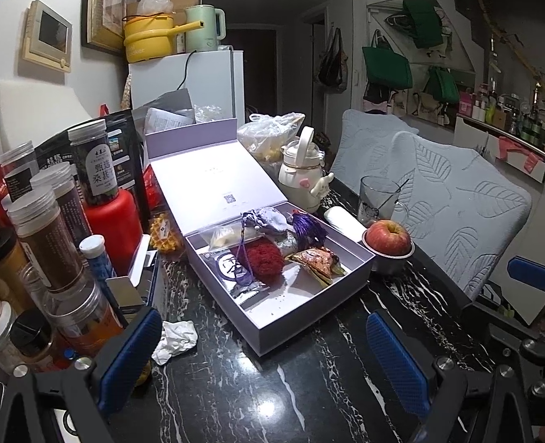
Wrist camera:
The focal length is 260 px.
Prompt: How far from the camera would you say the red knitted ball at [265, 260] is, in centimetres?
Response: The red knitted ball at [265, 260] sits about 36.9 centimetres away.

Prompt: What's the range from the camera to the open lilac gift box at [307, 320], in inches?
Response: It's roughly 12.5 inches from the lens.

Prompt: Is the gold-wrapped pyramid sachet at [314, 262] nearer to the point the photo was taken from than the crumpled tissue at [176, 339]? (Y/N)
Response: N

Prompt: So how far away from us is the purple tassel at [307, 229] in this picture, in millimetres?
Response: About 415 millimetres.

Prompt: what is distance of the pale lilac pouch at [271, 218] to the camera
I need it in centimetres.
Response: That's 41.3 centimetres.

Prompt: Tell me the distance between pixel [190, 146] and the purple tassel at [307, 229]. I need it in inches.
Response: About 13.0 inches apart.

